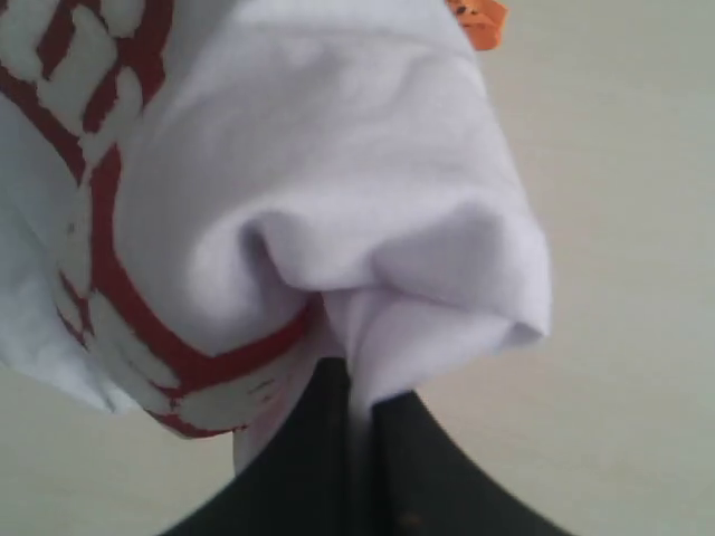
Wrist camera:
From where this photo was taken, how far away is pixel (683, 458) in cm? Round it.
Answer:
27 centimeters
Now determine: pixel (626, 280) or pixel (130, 499), which is farther from the camera?
Answer:
pixel (130, 499)
In three-dimensional space, how far apart are pixel (683, 458) and pixel (31, 490) in cm? Round it.
Answer:
36 centimeters
